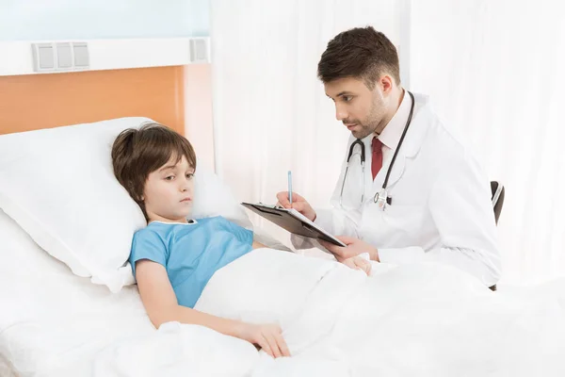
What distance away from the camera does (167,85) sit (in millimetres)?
2354

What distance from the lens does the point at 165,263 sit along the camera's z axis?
161 centimetres

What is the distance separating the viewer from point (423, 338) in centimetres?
119

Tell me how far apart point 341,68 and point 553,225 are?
1.13m

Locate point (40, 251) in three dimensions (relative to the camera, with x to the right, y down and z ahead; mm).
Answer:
(-617, 160, 1594)

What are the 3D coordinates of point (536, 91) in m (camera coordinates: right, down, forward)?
(0.93, -0.35, 2.29)

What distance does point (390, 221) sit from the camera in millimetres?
1892

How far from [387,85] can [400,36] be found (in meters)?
0.55

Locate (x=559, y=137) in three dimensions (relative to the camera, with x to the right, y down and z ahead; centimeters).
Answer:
(102, -19, 229)

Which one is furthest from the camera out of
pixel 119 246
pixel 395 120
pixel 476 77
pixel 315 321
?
pixel 476 77

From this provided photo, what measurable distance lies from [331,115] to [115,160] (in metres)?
0.99

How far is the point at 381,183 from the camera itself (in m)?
1.92

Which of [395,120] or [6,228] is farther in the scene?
[395,120]

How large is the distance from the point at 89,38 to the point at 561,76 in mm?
1658

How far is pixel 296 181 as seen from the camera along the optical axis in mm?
2549

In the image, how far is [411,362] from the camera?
115cm

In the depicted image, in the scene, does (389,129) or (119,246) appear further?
(389,129)

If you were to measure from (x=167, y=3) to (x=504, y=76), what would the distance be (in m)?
1.28

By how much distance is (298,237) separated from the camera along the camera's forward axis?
83.5 inches

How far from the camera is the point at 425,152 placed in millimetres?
1829

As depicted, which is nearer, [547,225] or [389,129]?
[389,129]

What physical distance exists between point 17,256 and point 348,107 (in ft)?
3.29

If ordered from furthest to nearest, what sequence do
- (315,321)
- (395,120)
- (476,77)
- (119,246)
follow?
1. (476,77)
2. (395,120)
3. (119,246)
4. (315,321)
